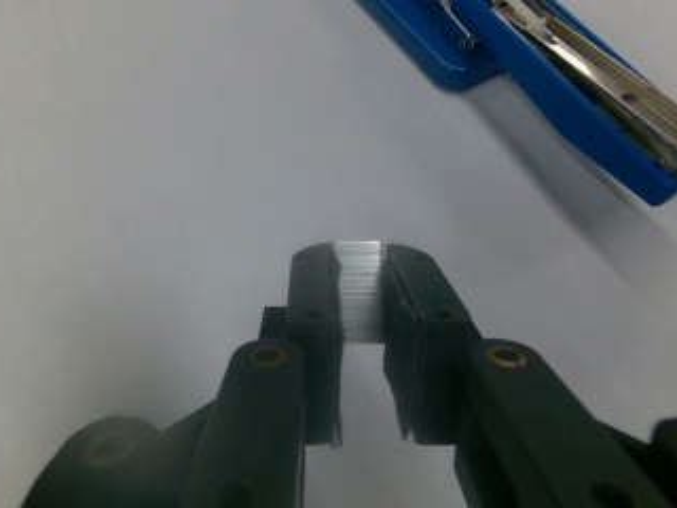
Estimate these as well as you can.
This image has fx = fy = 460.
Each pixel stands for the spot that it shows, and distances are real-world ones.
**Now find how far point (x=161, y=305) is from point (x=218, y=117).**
approx 3 in

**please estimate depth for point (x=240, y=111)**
Estimated at 7 in.

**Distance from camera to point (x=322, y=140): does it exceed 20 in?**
no

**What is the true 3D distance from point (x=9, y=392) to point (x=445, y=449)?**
About 5 in apart.

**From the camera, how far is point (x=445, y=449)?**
Its depth is about 5 in.

